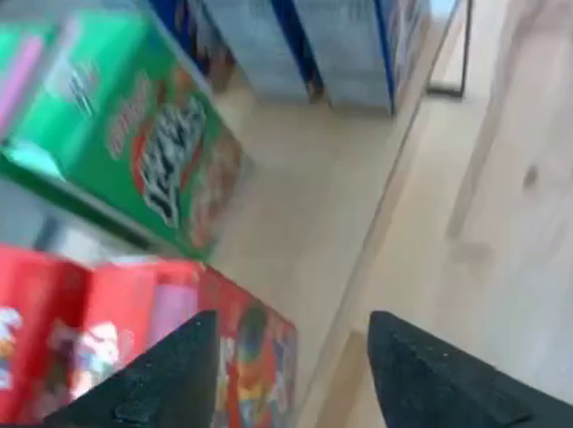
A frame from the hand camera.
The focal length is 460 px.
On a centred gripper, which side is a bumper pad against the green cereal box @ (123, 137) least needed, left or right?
Right.
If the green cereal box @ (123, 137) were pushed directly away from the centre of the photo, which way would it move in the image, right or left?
Left.
